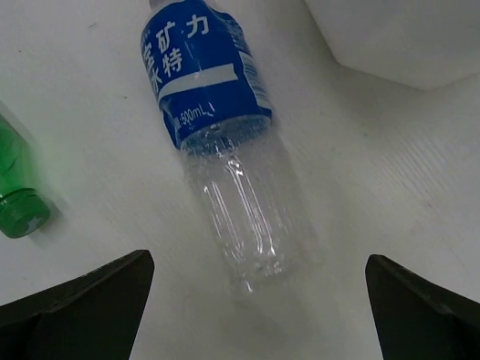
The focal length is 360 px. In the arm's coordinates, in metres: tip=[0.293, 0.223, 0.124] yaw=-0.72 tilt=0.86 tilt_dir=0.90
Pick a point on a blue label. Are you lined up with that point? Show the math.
Blue label: at (207, 80)
Spot straight below the gripper: (273, 243)
Gap right in the image ≈ -0.036 m
Gap up in the image ≈ 0.097 m
Image right, in the arm's axes = (cos(yaw), sin(yaw)) = (cos(-0.72), sin(-0.72)) = (0.752, -0.659)
Image up, in the arm's axes = (-sin(yaw), cos(yaw)) = (0.659, 0.752)
Move = gap right × image right + gap up × image up = -0.036 × (0.752, -0.659) + 0.097 × (0.659, 0.752) = (0.037, 0.097) m
Target = tip + move = (0.293, 0.223) + (0.037, 0.097) = (0.330, 0.320) m
Length of the move = √(0.037² + 0.097²) = 0.104 m
Lined up (within 0.02 m)? 0.104 ≥ 0.02, so no
